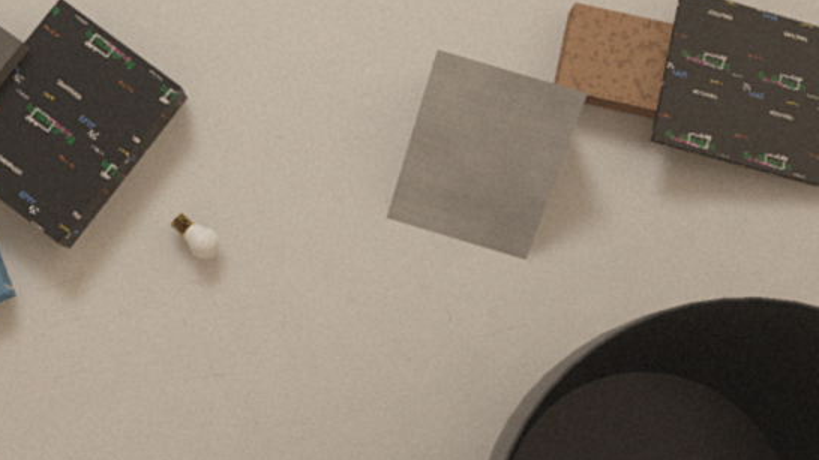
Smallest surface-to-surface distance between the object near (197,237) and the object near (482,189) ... 4 in
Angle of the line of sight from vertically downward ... 8°
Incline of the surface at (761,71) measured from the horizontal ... 9°
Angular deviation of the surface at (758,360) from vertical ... 14°
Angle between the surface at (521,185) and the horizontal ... 31°
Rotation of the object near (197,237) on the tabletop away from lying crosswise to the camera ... 40°
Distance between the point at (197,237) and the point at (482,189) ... 7 in
